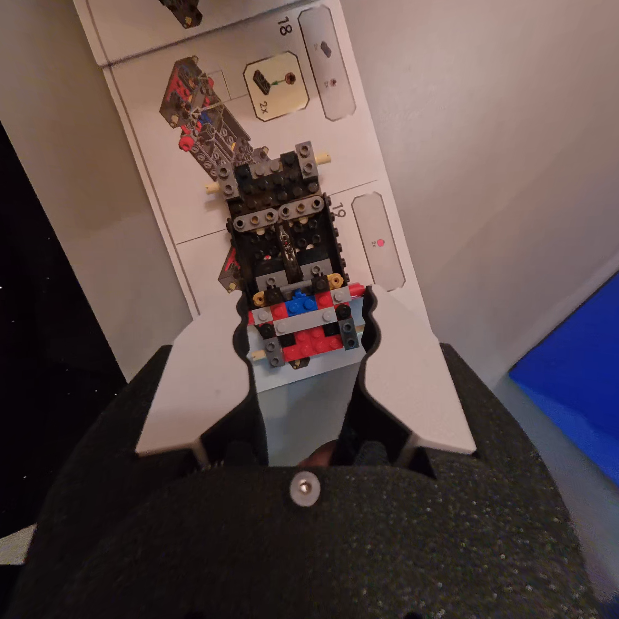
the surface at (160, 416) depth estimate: 67 mm
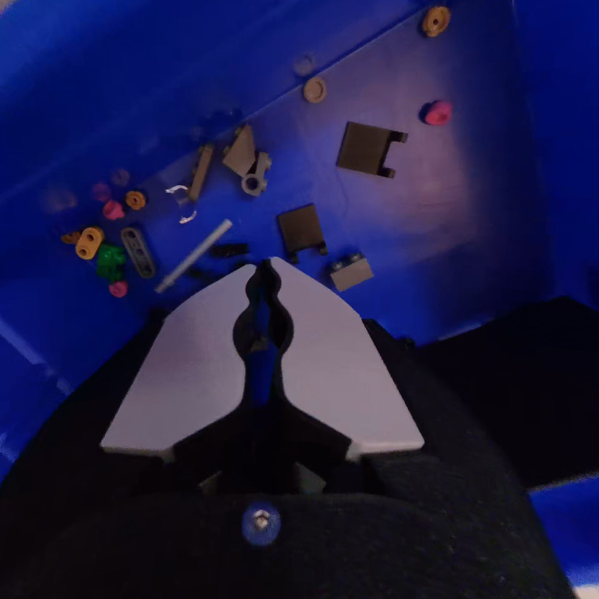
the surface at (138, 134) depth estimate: 70 mm
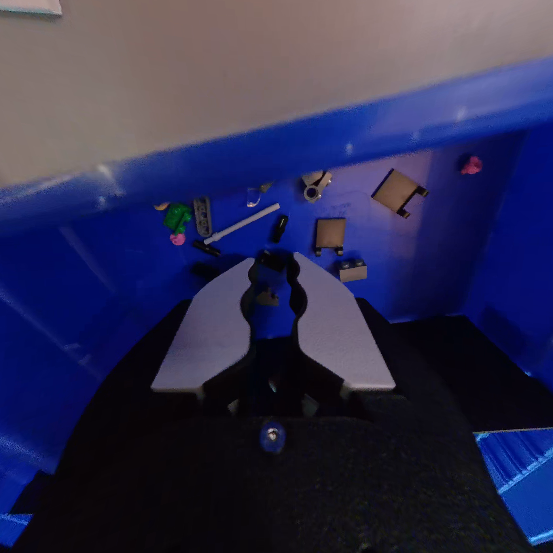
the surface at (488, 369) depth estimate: 135 mm
